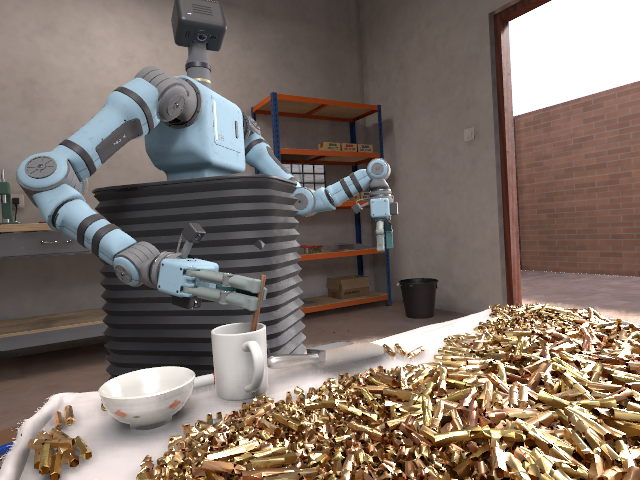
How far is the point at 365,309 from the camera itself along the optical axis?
3608 mm

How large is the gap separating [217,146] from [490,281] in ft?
8.08

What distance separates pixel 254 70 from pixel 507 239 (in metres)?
2.34

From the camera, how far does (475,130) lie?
9.966 feet

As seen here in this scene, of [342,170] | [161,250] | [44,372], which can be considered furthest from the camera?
[342,170]

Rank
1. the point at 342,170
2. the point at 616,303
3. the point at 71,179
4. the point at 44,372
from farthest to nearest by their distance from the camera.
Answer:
the point at 342,170 > the point at 616,303 > the point at 44,372 > the point at 71,179

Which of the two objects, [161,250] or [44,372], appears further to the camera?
[44,372]

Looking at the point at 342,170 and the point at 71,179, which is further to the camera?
the point at 342,170

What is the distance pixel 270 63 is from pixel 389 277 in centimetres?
204.8

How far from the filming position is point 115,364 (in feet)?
3.52

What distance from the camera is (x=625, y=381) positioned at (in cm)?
49.4

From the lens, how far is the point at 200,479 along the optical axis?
393mm

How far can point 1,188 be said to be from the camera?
91.73 inches

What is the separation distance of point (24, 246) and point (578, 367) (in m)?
2.52

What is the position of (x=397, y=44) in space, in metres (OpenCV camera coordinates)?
(0.652, -1.645, 3.664)

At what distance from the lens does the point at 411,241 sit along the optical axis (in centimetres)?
366.7

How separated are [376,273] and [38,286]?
268.3 cm

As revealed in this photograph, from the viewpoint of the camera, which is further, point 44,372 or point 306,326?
point 306,326

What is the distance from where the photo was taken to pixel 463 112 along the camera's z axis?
3.12 metres

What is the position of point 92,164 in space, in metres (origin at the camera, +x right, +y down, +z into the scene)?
(-0.431, -0.143, 0.824)

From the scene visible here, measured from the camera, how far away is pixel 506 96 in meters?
2.90

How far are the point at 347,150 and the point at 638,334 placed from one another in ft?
9.89

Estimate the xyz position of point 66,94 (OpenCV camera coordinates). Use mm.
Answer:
(-1671, -959, 2869)
